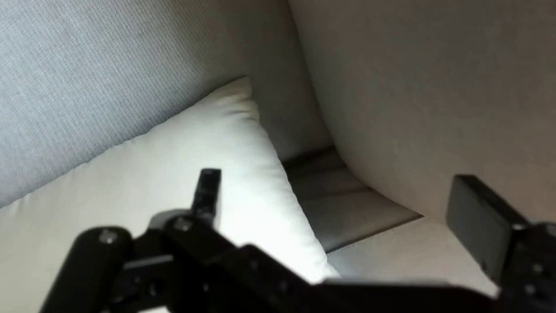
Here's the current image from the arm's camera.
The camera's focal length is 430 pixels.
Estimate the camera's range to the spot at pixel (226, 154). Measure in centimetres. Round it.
About 38 centimetres
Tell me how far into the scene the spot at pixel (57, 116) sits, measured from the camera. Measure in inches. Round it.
About 16 inches
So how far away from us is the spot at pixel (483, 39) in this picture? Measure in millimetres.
About 241 millimetres
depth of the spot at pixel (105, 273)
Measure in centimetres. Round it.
About 9 centimetres
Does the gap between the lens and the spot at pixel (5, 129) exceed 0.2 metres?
Yes
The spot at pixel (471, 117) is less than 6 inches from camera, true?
No
